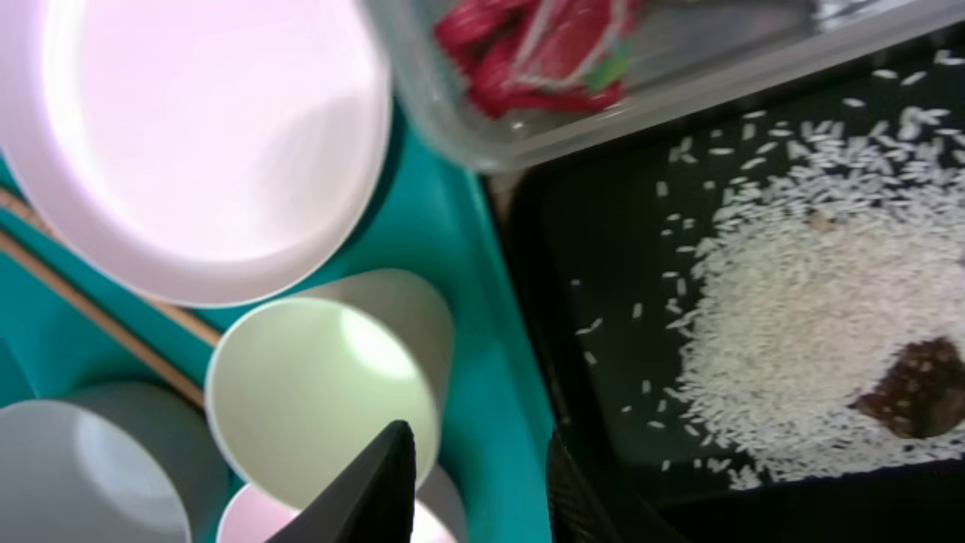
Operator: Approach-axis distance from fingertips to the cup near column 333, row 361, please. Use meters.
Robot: 0.098 meters.
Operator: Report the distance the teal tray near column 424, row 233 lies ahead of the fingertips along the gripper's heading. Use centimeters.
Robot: 13.7 centimeters.
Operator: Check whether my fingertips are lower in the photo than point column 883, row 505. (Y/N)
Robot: N.
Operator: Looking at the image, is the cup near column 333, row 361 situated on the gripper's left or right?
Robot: Left.
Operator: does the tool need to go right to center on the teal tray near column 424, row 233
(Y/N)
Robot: N.
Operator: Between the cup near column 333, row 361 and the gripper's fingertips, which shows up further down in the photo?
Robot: The gripper's fingertips.
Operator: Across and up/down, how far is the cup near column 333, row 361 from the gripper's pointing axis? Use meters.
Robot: Left 0.061 meters, down 0.049 meters.
